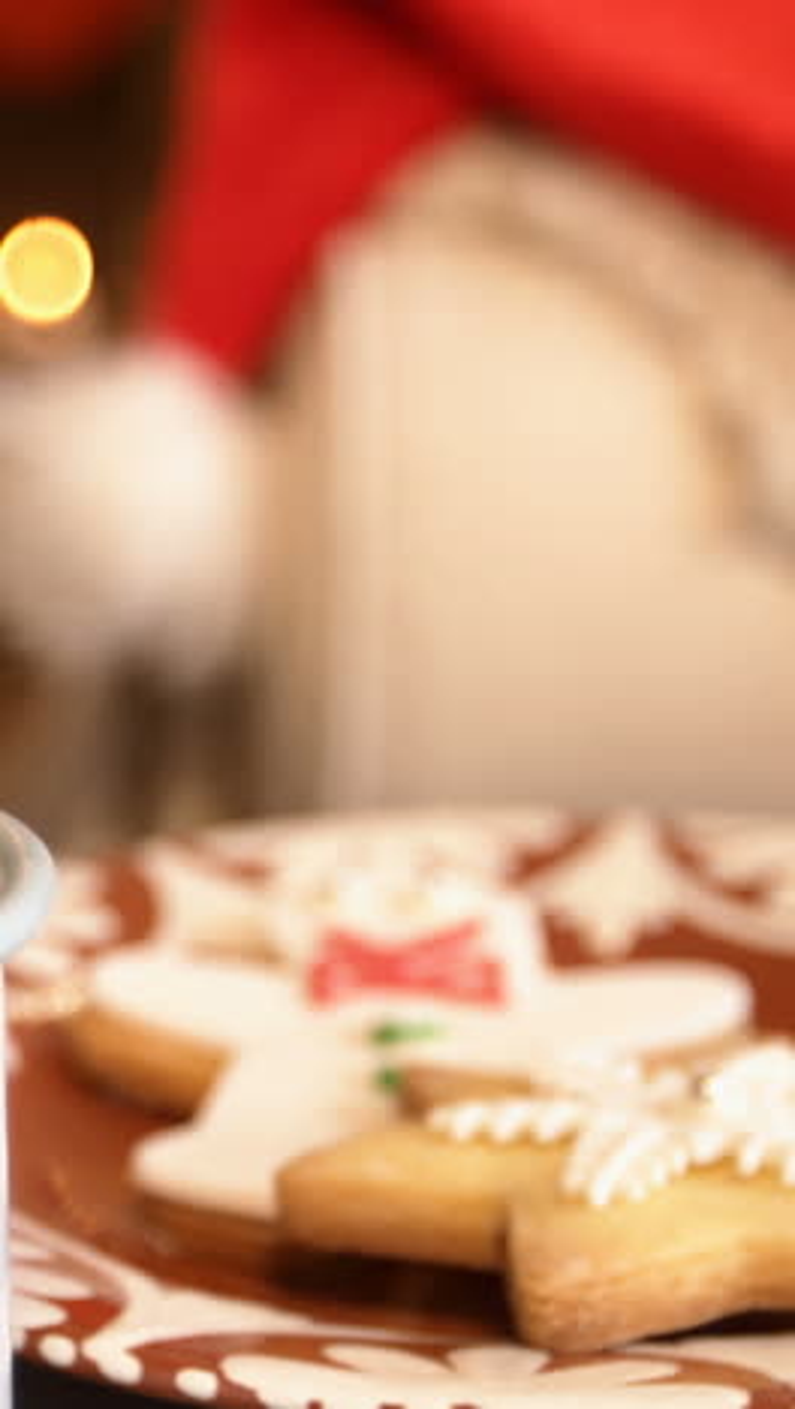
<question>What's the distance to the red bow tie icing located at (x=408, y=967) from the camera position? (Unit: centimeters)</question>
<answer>Roughly 39.6 cm.</answer>
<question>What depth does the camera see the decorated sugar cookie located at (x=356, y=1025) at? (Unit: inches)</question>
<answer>Roughly 15.1 in.</answer>
